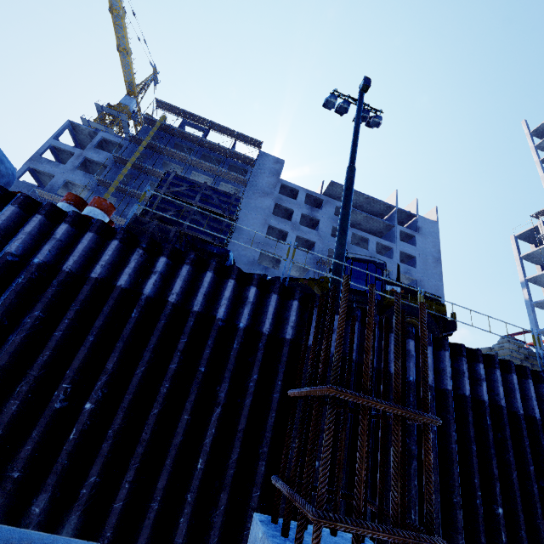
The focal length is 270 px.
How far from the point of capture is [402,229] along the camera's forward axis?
43.0 metres

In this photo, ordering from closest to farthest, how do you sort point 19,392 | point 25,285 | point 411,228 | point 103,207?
point 19,392 → point 25,285 → point 103,207 → point 411,228

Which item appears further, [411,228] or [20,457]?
[411,228]

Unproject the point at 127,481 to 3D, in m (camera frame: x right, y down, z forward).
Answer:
(-2.18, 3.17, 4.11)

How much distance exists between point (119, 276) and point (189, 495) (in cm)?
398

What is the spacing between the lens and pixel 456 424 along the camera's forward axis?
19.9 feet

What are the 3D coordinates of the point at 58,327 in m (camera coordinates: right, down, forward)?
(-3.69, 0.96, 4.70)

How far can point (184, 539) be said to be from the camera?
4031 millimetres

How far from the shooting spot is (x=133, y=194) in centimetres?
3195

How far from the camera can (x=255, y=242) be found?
114 feet

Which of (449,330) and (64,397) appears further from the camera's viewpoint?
(449,330)

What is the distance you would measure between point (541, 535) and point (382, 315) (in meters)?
6.02

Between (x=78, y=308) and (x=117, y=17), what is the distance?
2415 inches

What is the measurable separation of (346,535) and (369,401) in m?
0.80

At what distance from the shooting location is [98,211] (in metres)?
6.48

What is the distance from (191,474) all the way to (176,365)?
5.68ft

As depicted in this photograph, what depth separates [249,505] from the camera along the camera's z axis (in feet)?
14.4

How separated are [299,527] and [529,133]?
248 feet

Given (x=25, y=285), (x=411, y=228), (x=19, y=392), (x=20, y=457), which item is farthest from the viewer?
(x=411, y=228)

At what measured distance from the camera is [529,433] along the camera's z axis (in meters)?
6.48

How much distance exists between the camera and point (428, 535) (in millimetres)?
992

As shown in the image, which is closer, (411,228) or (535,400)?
(535,400)

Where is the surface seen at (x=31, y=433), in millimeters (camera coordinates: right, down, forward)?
(-3606, 2410, 4070)
